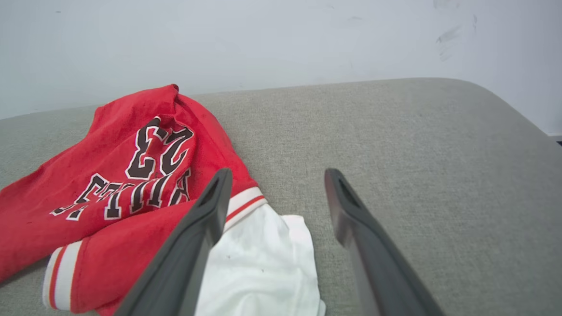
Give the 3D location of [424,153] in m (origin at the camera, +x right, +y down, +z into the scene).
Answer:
(0.160, -0.005, 0.264)

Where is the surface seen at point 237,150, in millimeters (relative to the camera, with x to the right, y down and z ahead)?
(-53, -9, 283)

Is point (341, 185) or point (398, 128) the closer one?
point (341, 185)

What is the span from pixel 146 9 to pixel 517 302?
0.70 meters

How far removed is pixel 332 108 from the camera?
1.128 feet

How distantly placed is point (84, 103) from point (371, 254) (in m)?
0.83

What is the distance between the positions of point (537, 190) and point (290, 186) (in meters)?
0.24

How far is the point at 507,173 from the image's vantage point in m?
0.24

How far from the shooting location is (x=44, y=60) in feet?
1.82

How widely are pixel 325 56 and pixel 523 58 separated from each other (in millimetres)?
465

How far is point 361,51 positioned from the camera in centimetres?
54.0

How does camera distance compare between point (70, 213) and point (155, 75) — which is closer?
point (70, 213)

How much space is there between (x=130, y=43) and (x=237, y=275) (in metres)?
0.60

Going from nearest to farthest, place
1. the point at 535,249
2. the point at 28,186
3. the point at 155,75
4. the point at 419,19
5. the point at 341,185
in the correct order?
the point at 341,185, the point at 535,249, the point at 28,186, the point at 419,19, the point at 155,75

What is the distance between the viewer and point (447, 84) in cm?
40.0

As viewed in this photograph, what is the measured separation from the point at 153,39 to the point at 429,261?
63.9cm

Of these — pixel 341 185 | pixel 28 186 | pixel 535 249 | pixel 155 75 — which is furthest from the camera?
pixel 155 75

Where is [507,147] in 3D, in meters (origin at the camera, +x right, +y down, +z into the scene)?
(0.262, -0.012, 0.266)

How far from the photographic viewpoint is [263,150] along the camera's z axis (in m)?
0.28

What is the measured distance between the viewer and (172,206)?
19.1 cm

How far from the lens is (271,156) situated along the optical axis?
27.2 cm

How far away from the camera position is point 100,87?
0.60 meters

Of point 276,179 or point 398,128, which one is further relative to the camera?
point 398,128
